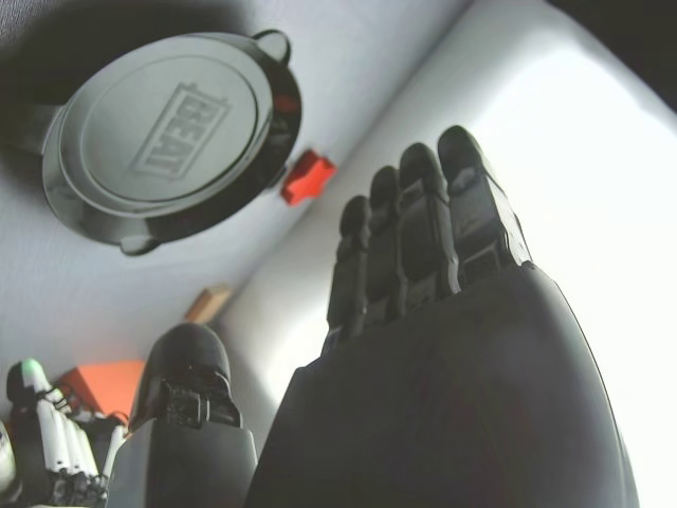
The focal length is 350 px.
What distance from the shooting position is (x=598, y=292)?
356 millimetres

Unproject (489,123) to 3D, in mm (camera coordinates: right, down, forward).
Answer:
(124, -143, 339)

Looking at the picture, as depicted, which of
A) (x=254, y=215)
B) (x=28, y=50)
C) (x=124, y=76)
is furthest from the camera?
(x=254, y=215)

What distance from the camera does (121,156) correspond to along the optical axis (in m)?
0.190

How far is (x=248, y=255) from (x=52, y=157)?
24.5 cm

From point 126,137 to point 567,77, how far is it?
353mm

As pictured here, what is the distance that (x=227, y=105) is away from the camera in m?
0.213

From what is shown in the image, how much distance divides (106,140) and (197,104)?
5.1cm

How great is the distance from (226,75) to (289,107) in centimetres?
4.5

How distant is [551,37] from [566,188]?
0.445 feet

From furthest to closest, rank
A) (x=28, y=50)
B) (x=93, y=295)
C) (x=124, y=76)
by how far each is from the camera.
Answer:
(x=93, y=295)
(x=124, y=76)
(x=28, y=50)

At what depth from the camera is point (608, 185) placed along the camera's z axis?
32.8 cm

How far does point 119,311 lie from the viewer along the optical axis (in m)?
0.310

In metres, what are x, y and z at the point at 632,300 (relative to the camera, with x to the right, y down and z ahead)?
(0.271, 0.030, 0.347)

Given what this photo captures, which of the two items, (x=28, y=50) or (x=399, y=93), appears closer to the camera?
(x=28, y=50)

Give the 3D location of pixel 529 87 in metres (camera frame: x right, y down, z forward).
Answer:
(0.155, -0.170, 0.322)

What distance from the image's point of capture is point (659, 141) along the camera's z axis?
1.007ft

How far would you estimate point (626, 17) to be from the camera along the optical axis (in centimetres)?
29.9

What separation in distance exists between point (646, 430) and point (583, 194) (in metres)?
0.271

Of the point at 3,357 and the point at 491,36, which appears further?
the point at 491,36

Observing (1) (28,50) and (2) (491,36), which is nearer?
(1) (28,50)

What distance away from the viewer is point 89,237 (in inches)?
7.65

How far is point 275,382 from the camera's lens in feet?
1.620
